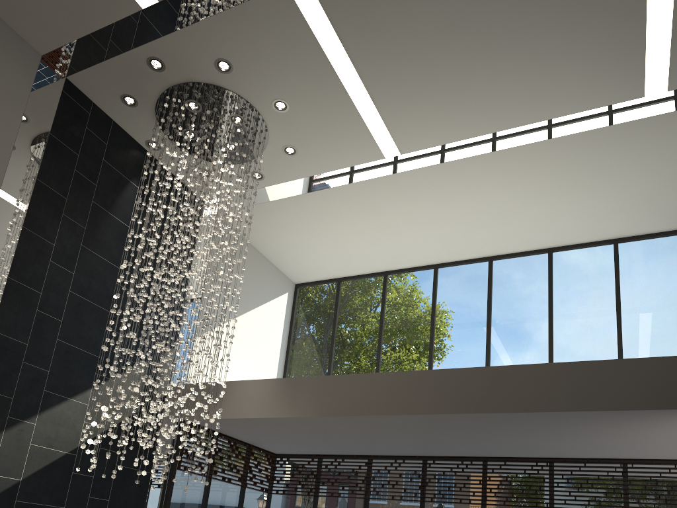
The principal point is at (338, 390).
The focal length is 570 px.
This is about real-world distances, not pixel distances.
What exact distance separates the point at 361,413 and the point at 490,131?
3436mm

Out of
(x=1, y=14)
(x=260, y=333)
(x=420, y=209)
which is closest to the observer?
(x=1, y=14)

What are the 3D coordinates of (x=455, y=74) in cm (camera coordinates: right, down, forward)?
(115, -312, 563)

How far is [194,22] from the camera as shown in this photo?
536 cm

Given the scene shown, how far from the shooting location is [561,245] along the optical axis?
832 centimetres

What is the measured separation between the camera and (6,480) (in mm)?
5414

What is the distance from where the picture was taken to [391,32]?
526 centimetres

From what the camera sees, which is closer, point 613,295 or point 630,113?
point 630,113

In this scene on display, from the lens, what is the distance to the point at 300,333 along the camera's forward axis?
10004mm

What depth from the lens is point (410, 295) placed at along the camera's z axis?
9244mm

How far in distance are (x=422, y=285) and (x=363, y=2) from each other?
4674 millimetres

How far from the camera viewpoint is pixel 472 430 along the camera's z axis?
21.3 ft

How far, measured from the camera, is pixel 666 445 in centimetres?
624

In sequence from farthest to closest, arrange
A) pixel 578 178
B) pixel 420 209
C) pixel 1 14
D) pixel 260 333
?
pixel 260 333, pixel 420 209, pixel 578 178, pixel 1 14

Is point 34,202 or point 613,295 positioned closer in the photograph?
point 34,202

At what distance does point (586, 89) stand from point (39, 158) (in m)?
5.55

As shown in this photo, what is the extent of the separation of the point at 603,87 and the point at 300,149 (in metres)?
3.33

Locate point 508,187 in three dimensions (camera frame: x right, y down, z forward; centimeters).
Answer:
(215, -256, 719)

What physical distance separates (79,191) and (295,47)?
2.79m

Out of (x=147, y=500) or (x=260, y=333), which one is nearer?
(x=147, y=500)

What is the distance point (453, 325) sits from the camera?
874cm

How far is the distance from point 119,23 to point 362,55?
7.68ft

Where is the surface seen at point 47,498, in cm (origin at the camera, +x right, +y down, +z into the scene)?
(-295, 109, 579)
